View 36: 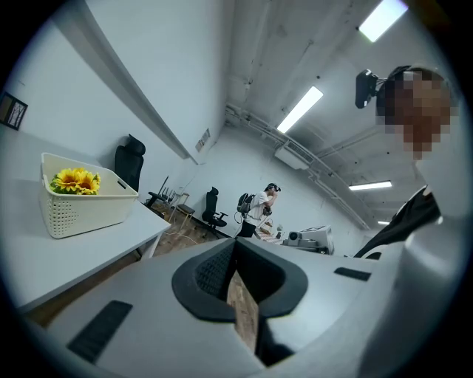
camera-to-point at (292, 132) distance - 271 centimetres.
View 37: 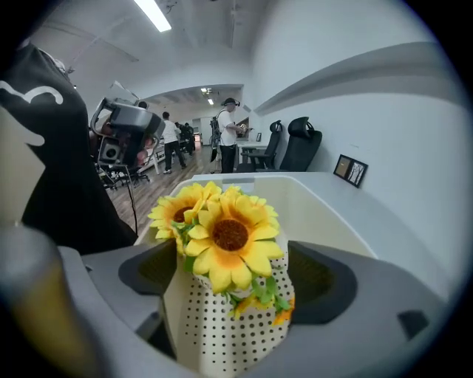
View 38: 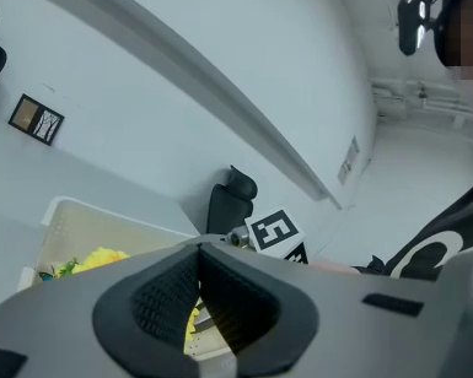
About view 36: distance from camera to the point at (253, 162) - 347 centimetres.
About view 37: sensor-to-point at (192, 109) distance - 418 centimetres.
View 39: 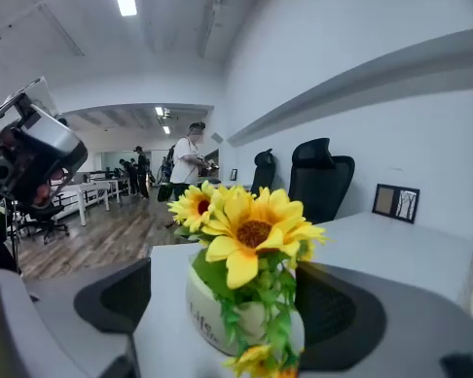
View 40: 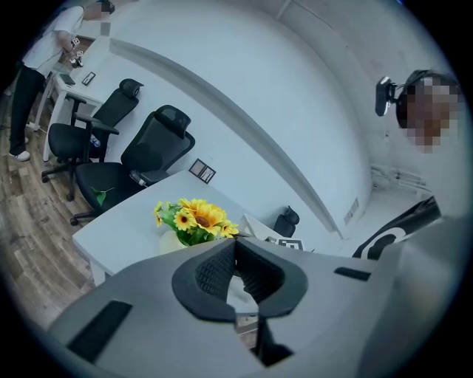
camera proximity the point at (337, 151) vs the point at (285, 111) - The point at (285, 111).
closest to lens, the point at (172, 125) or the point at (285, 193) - The point at (172, 125).
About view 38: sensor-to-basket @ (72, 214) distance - 24 centimetres.
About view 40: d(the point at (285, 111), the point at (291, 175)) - 72 centimetres.
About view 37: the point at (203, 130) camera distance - 460 centimetres.
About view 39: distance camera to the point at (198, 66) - 218 centimetres.
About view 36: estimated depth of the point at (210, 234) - 270 centimetres.
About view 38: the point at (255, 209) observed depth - 162 centimetres.
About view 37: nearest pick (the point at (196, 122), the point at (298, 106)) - The point at (298, 106).
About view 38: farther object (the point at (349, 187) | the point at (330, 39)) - The point at (349, 187).
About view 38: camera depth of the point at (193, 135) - 99 centimetres.
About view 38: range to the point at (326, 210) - 266 centimetres.
